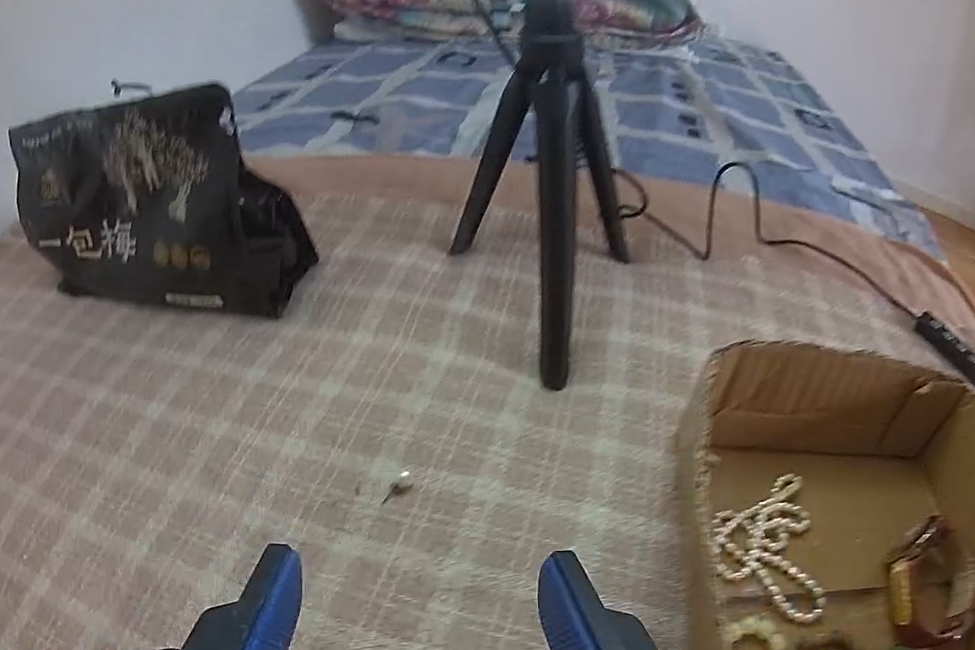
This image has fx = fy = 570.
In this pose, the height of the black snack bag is 138 millimetres.
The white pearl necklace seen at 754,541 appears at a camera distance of 198 millimetres.
